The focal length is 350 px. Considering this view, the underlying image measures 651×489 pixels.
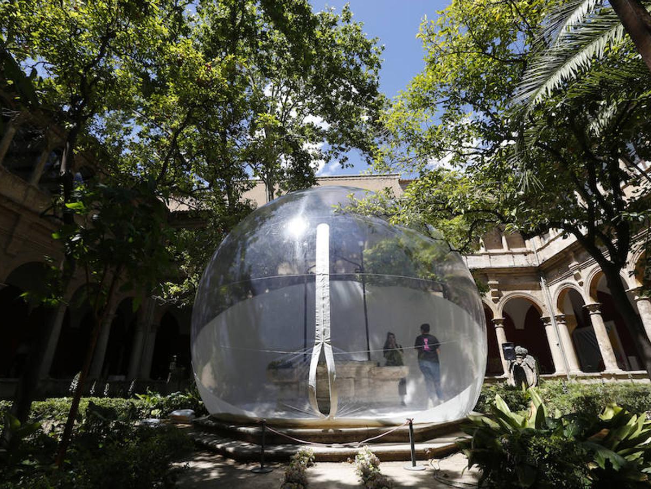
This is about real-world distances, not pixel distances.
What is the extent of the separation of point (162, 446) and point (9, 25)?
821cm

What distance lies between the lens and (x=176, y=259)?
33.0ft

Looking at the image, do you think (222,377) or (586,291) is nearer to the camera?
(222,377)

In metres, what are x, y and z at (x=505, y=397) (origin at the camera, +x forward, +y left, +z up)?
(10.17, -5.17, -4.38)

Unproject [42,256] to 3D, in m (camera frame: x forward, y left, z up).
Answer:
(14.01, 11.17, -0.46)

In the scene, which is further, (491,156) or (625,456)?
(491,156)

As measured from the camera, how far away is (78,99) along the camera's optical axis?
7.44 metres

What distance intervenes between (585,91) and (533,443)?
15.5ft

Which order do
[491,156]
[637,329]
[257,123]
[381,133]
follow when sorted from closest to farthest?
[637,329]
[491,156]
[381,133]
[257,123]

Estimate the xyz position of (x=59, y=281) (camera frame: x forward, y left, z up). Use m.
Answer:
(3.87, 2.90, -0.40)

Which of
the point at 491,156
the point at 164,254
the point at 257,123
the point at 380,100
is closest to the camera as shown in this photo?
the point at 164,254

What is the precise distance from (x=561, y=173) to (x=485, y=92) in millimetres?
2371

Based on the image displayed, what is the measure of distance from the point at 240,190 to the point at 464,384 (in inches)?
424

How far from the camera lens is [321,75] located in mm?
14336

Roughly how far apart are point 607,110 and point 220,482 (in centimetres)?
766

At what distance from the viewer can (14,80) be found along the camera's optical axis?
6.81ft

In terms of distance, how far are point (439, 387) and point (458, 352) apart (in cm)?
78

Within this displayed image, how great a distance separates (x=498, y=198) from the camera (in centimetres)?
681

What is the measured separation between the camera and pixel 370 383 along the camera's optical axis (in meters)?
5.71

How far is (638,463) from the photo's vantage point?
11.1 feet

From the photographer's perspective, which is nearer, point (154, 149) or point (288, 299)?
point (288, 299)

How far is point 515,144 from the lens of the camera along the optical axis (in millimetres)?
6097

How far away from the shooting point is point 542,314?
709 inches
